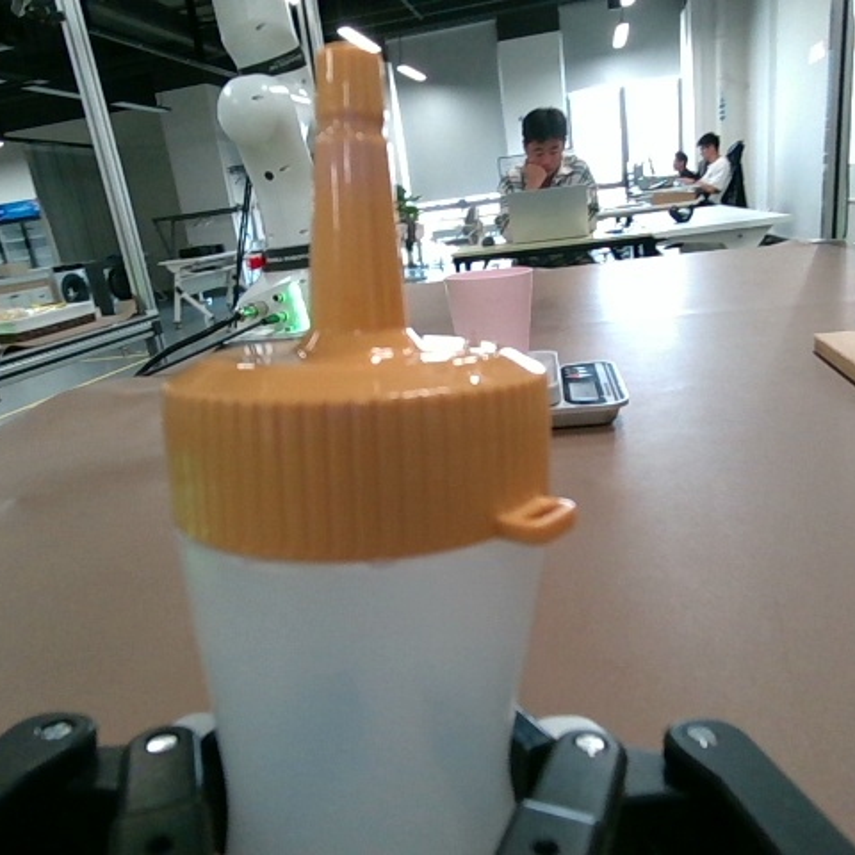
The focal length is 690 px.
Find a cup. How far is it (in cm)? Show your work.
Location: (488, 301)
Opposite edges: (449, 309), (529, 309)
Span in the image = 529 - 449 = 80 px
True span ~ 6.7 cm
Depth = focal length * true span / span in the image = 690 * 6.7 / 80 = 57.8 cm
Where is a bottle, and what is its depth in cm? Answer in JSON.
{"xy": [366, 512], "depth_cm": 7.5}
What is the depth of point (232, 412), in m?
0.08
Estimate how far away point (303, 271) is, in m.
1.12
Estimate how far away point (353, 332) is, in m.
0.09
